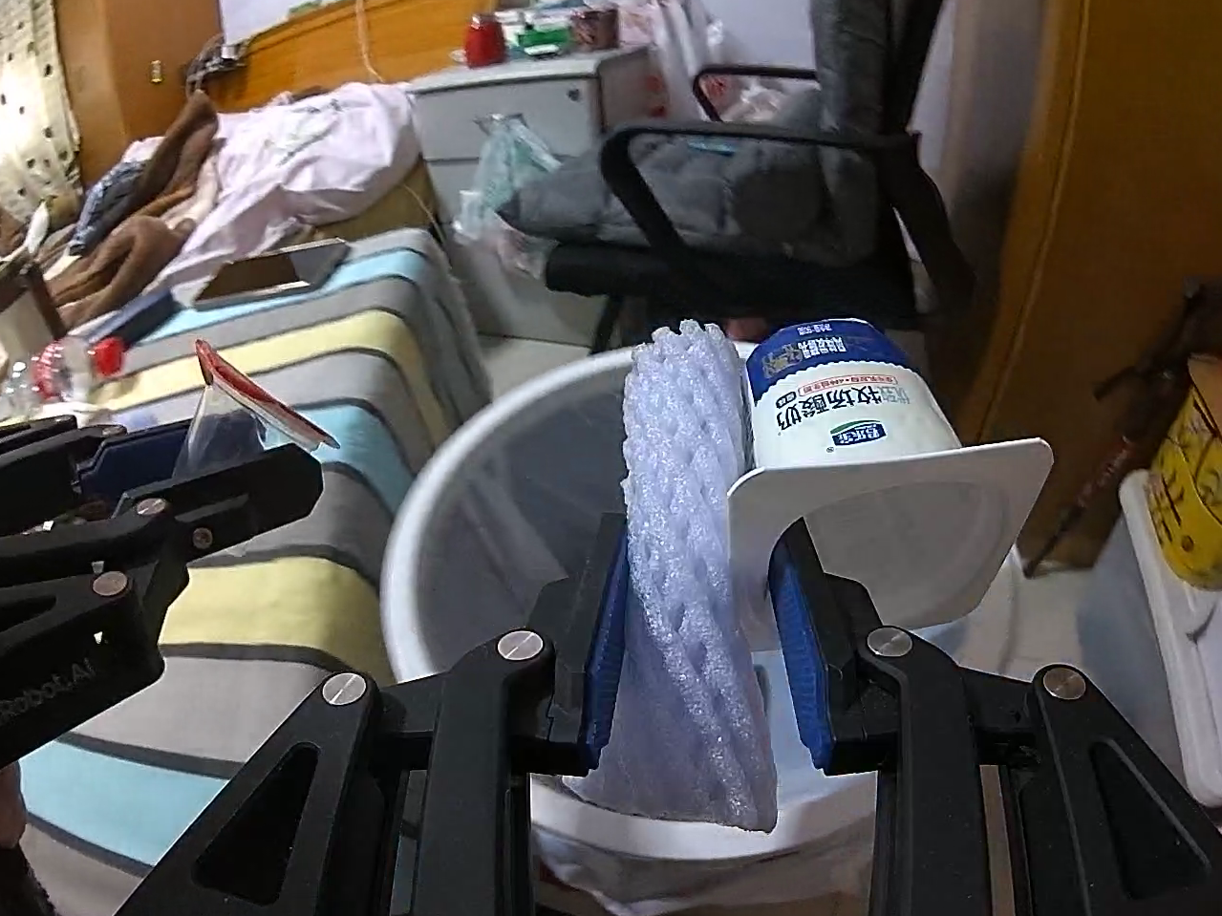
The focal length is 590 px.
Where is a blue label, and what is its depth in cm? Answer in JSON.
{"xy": [801, 347], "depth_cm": 12.9}
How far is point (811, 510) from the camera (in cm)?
9.6
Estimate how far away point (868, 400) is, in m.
0.11
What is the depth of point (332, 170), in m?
0.85
